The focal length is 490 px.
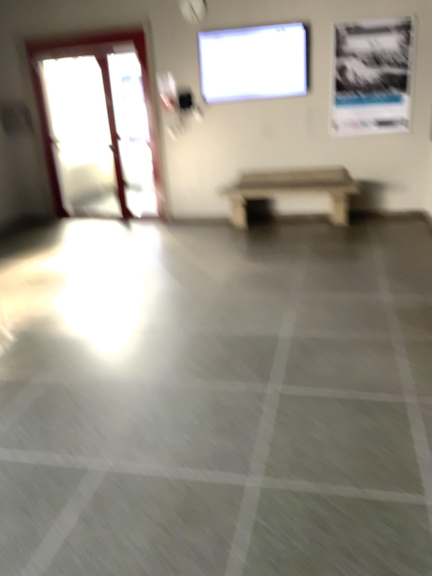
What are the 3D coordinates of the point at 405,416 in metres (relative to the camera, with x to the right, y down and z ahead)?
(0.90, 0.62, 2.32)

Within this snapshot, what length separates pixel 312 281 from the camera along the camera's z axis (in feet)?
13.6

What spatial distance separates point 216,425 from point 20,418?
3.46 ft

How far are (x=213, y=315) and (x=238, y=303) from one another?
0.87 feet

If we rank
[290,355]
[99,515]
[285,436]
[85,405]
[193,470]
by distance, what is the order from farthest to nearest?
[290,355]
[85,405]
[285,436]
[193,470]
[99,515]

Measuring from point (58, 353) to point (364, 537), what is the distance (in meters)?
2.25

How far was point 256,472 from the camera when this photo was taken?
204 centimetres

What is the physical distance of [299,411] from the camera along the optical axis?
2422mm

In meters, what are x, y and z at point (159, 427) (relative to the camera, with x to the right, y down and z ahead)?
(-0.28, 0.70, 2.39)

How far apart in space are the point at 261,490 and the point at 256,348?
3.99ft

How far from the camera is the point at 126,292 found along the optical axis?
423 centimetres

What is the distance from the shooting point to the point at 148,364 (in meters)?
3.00

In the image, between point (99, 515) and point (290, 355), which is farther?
point (290, 355)

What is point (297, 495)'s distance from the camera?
1.91m

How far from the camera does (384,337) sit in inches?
121

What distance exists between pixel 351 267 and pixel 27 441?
10.1 feet

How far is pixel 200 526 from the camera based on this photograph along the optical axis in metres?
1.80

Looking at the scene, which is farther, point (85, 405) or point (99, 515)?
point (85, 405)

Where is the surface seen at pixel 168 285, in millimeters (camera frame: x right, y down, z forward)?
(-427, -5, 4305)

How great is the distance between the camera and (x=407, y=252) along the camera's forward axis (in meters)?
4.73

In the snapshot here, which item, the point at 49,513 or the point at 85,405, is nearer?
the point at 49,513

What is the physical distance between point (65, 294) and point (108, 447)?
231 centimetres

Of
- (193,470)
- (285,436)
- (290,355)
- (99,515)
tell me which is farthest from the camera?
(290,355)
